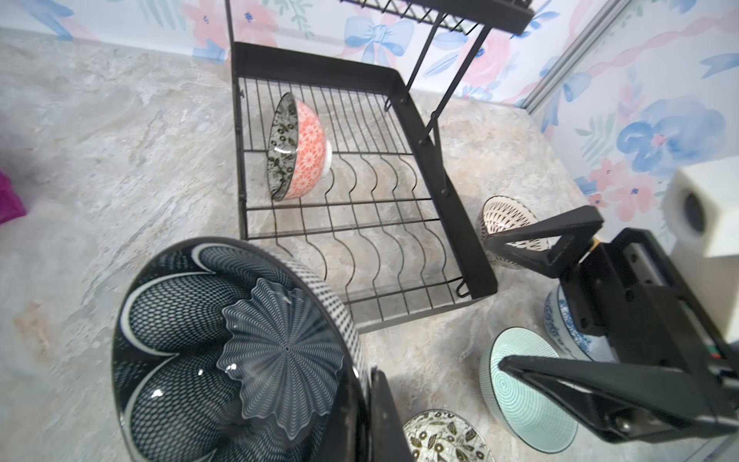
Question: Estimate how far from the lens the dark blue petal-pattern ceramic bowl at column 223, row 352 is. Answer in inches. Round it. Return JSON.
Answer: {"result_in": 5}

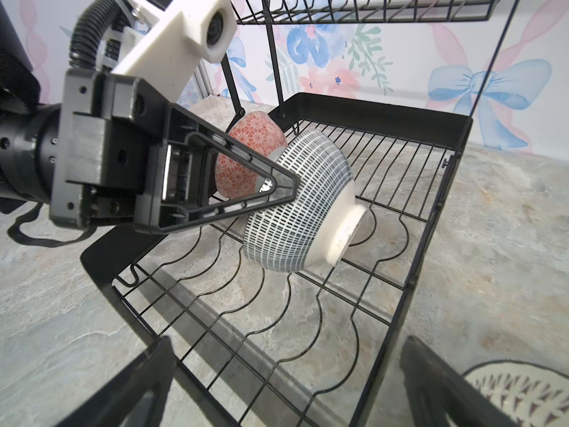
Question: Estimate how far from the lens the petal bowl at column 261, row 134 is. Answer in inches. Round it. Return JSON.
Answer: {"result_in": 11}

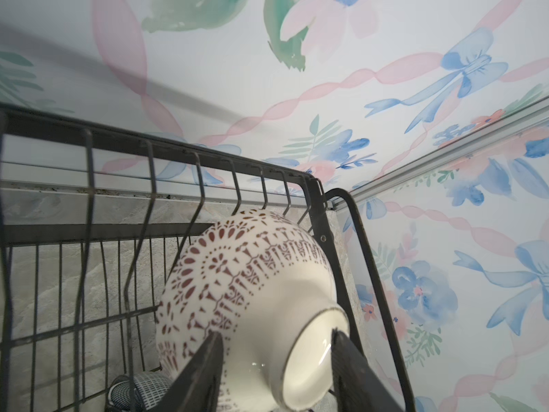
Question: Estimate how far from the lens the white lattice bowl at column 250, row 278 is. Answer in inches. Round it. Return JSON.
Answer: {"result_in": 4}

